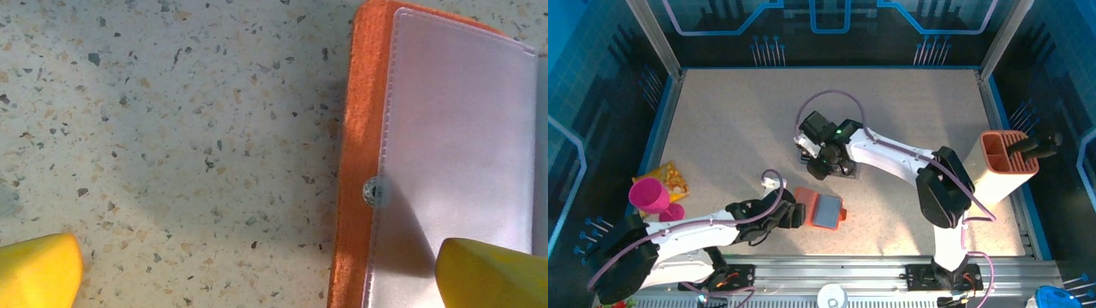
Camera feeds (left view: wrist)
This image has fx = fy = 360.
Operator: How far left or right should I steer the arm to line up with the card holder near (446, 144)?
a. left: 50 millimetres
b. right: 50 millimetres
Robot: b. right: 50 millimetres
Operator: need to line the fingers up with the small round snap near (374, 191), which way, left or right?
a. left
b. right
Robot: b. right
